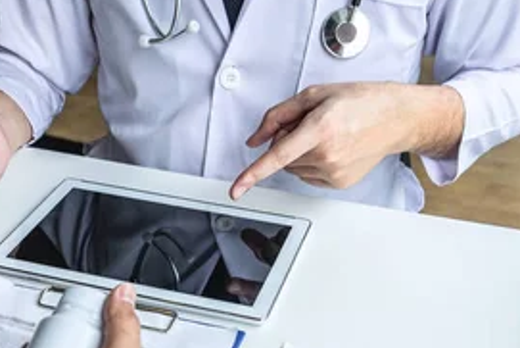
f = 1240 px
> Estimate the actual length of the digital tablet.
about 9.1 in
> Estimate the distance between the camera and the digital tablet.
about 40.3 in
